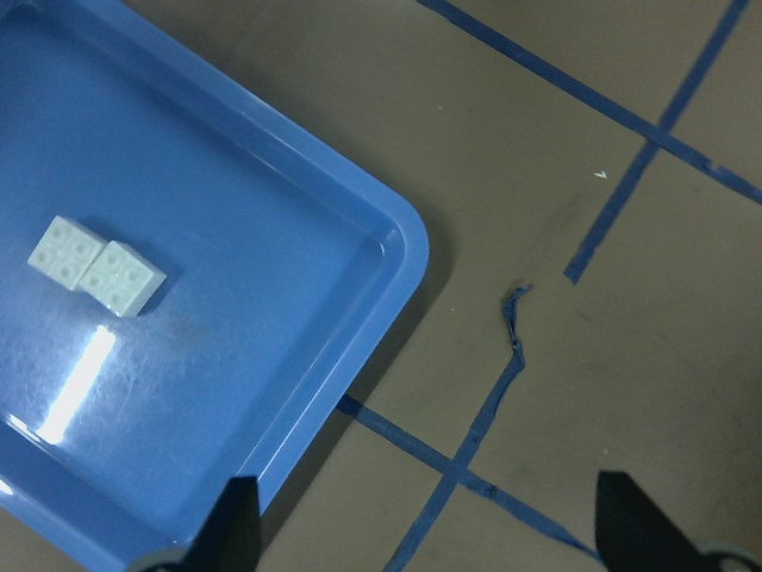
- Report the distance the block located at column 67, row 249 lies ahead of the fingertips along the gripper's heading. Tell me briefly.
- 16.6 cm or so.
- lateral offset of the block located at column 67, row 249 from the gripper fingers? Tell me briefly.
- Roughly 19.5 cm left.
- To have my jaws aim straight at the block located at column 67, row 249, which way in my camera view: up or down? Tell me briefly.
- That's a move up.
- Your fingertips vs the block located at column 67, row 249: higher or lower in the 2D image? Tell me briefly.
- The fingertips are lower in the 2D image.
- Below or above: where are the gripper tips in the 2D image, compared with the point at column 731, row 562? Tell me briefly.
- The gripper tips appear above the point at column 731, row 562 in the 2D image.
